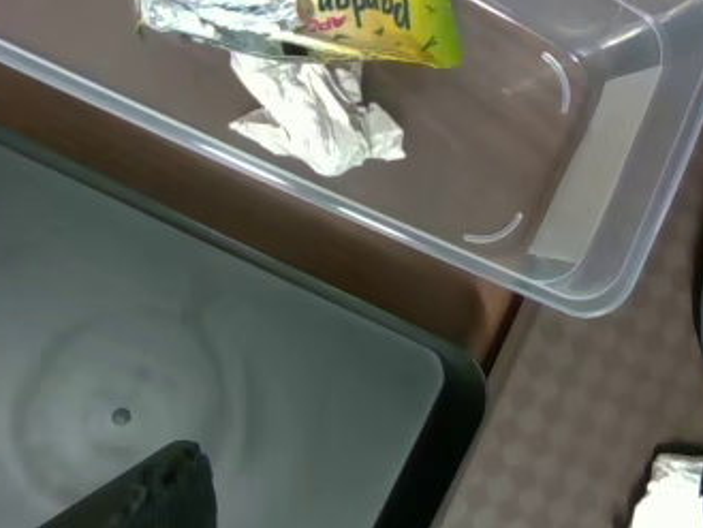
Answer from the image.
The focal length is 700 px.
Gripper needs to go left or right to reach the foil at pixel (315, 125)?
1. left
2. right
1
Suppose you drive the end effector forward by 50cm. Would you still come up short of the foil at pixel (315, 125)?
1. No
2. Yes
1
